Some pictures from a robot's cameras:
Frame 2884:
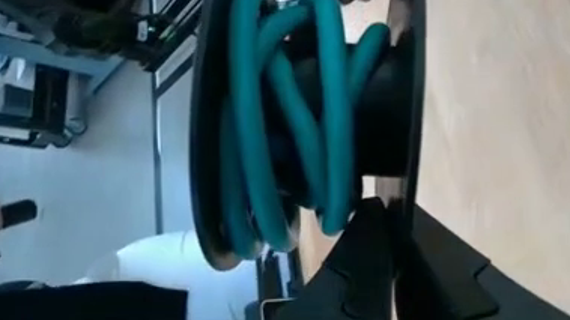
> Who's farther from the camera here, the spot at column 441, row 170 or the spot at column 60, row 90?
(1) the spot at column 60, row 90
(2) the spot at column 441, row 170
1
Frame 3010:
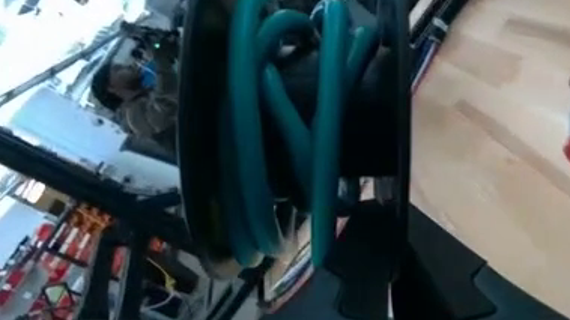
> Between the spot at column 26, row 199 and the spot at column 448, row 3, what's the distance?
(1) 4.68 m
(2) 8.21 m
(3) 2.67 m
1
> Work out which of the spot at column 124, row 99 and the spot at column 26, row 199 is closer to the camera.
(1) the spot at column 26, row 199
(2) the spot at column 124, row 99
2
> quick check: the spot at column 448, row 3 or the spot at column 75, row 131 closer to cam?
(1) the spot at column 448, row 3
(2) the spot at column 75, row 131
1
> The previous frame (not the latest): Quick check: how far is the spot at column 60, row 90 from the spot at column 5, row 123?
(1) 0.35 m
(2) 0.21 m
1
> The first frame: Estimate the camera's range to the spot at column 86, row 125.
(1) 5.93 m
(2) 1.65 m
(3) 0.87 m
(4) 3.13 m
4
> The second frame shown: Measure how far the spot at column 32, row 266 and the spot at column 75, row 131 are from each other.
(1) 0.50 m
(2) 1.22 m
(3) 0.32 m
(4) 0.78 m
2
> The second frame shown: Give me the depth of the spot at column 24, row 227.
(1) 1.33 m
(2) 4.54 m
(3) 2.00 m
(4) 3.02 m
2
